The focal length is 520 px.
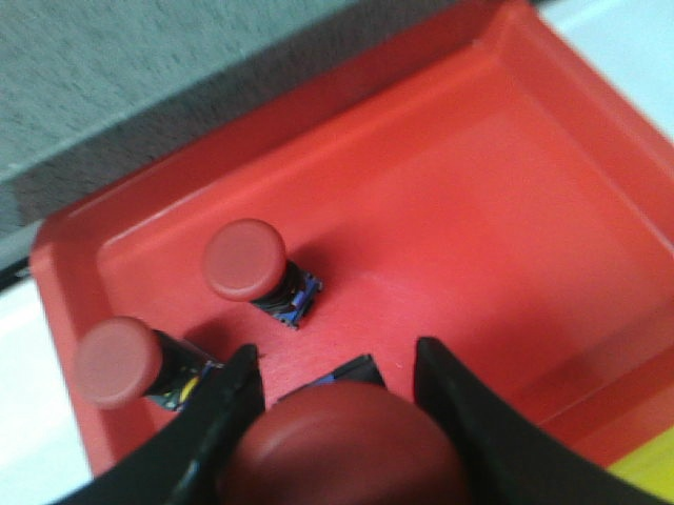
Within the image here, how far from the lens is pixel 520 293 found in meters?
0.277

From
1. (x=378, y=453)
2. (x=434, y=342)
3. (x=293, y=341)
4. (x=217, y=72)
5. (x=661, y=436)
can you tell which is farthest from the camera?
(x=293, y=341)

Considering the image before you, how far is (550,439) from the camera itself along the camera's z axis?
74 mm

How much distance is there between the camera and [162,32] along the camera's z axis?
264mm

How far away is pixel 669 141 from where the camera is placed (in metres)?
0.264

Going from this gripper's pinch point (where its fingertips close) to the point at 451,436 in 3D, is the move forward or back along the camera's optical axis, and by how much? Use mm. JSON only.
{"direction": "back", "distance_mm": 32}

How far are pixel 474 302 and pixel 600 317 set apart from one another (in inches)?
2.43

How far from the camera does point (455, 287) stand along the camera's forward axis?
0.283m

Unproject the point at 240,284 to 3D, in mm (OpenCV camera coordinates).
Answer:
(-41, 19, 226)

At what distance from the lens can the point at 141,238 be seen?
1.074 ft

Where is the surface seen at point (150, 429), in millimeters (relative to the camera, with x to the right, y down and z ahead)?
(-99, 102, 281)

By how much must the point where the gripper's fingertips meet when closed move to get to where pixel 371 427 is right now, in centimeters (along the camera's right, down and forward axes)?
(0.3, -0.3, -3.6)

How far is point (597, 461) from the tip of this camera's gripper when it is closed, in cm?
15.7

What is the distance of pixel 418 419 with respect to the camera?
0.272 ft

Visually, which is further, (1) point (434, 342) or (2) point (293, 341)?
(2) point (293, 341)

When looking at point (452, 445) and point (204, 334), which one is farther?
point (204, 334)

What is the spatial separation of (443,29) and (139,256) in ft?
0.761

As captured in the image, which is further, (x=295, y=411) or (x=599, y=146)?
(x=599, y=146)

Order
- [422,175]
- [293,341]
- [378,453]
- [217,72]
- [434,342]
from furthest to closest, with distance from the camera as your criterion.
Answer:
[422,175] → [293,341] → [217,72] → [434,342] → [378,453]

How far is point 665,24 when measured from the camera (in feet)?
1.070

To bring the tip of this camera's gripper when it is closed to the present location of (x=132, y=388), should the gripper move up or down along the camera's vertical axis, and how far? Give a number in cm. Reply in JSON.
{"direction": "down", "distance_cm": 3.0}

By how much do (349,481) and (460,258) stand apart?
8.79 inches

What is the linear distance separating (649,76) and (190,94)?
0.268 metres

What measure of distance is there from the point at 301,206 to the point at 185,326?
0.098 meters

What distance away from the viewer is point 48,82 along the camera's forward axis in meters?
0.263

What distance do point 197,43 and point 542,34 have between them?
0.195 metres

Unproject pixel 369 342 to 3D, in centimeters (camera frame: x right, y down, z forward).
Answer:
(1.9, 5.5, 28.1)
